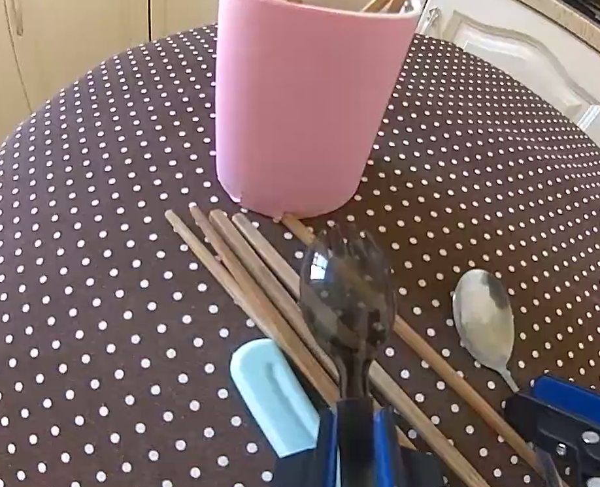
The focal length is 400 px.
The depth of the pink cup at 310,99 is 14.7 centimeters.
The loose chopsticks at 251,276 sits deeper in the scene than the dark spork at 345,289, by 5.4 centimeters.
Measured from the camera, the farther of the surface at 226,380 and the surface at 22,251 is the surface at 22,251.
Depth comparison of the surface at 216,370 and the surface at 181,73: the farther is the surface at 181,73.
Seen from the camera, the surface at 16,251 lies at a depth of 17.0 centimeters.
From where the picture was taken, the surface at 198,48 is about 30.4 centimeters away.
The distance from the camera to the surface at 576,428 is 11.2 centimeters.
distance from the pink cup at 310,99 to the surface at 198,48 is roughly 21.3 centimeters
